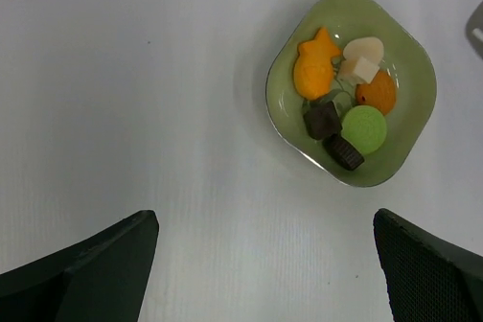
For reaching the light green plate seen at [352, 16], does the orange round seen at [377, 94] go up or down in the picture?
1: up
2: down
1: up

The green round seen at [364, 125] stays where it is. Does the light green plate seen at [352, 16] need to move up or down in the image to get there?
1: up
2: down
2: down

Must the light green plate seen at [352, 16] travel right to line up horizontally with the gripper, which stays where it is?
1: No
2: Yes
1: No

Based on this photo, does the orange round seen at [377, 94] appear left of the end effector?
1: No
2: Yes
1: No

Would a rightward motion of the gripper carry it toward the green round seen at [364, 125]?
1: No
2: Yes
2: Yes

